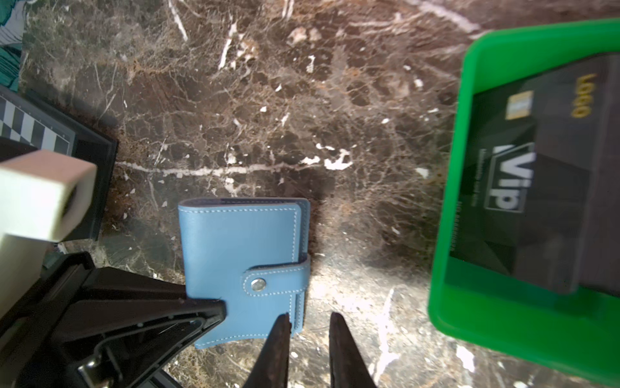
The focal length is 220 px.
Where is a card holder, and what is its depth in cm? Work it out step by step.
Location: (244, 237)
Endpoints: (185, 274), (309, 263)
Apparent span = sqrt((309 - 185)**2 + (274 - 263)**2) = 124 px
Real span ~ 8.0 cm
Depth = focal length * real span / apparent span = 220 * 8.0 / 124 = 14.2 cm
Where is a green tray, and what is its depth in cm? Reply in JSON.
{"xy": [487, 309], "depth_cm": 11.8}
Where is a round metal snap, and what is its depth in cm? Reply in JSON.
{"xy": [259, 283], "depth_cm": 14.4}
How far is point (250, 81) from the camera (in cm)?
19.0
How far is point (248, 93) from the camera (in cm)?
19.1
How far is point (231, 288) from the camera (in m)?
0.14
